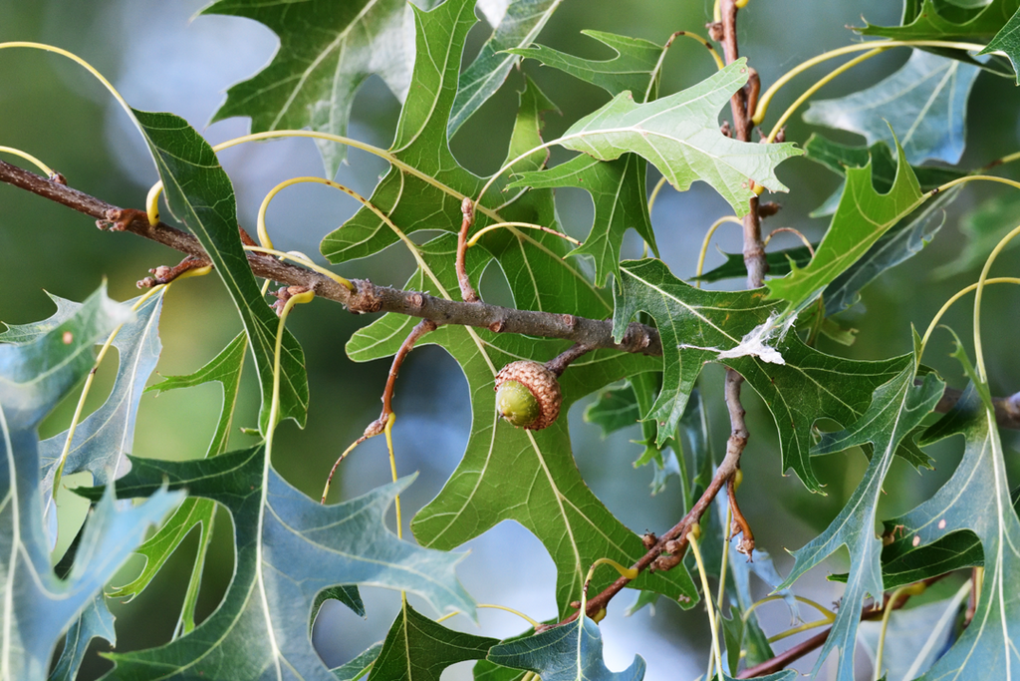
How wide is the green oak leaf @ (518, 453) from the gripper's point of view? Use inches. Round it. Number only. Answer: 3
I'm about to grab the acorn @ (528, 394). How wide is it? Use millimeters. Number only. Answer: 13
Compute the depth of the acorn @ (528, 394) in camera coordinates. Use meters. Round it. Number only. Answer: 0.21
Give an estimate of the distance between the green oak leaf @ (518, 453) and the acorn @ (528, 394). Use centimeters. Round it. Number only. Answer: 3
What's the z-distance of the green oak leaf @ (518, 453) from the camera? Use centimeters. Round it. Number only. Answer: 23
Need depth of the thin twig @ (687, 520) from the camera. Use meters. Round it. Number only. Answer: 0.21
